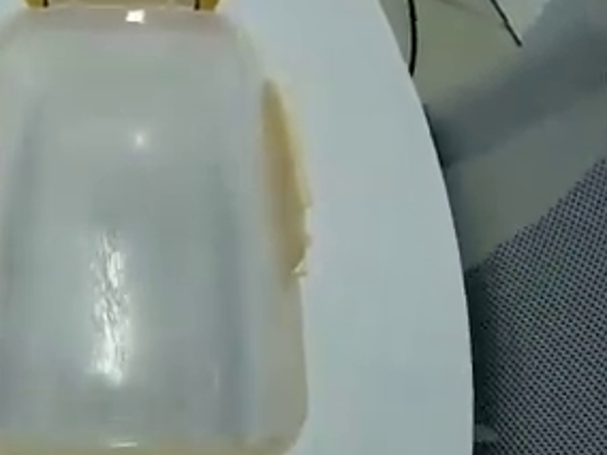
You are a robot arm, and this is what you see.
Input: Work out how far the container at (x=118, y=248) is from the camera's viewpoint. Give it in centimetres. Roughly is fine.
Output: That's 17 cm.
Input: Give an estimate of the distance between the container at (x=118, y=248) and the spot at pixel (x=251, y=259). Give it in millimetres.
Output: The distance is about 58 mm.
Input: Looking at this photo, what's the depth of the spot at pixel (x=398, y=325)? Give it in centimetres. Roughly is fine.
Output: Maybe 23 cm.
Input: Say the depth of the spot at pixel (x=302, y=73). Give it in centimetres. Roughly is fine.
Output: The depth is 29 cm.
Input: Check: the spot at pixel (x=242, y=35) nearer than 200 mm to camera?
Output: No.
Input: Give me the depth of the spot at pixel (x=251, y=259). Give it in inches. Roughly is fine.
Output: 8 in, roughly.
